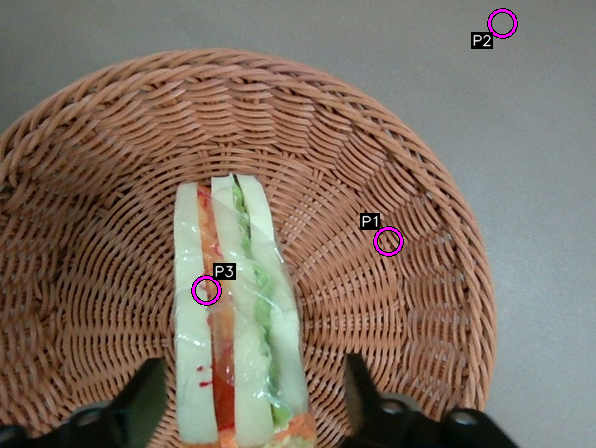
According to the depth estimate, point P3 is 16.2 centimetres from the camera.
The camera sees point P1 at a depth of 23.8 centimetres.
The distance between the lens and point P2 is 24.6 centimetres.
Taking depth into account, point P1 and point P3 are 12.2 centimetres apart.
